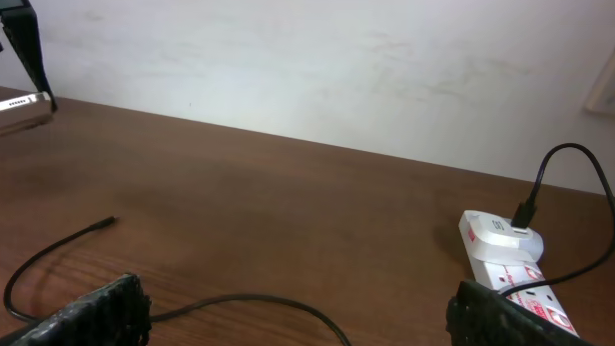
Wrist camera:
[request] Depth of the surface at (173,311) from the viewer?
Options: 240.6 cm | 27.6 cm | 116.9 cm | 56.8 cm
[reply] 27.6 cm
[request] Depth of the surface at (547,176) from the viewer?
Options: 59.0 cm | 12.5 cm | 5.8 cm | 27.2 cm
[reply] 59.0 cm
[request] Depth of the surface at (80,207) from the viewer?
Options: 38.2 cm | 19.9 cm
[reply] 38.2 cm
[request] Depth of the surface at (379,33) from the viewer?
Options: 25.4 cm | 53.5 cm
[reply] 53.5 cm
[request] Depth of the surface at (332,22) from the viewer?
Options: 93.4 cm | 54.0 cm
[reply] 54.0 cm
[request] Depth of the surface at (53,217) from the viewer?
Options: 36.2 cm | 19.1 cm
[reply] 36.2 cm
